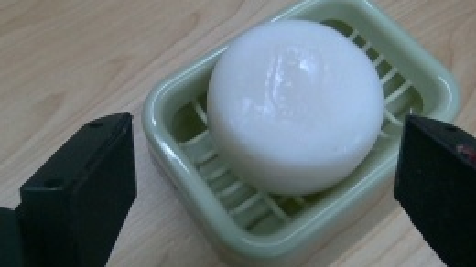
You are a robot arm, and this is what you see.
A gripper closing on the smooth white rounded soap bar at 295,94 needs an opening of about 6.3 cm.
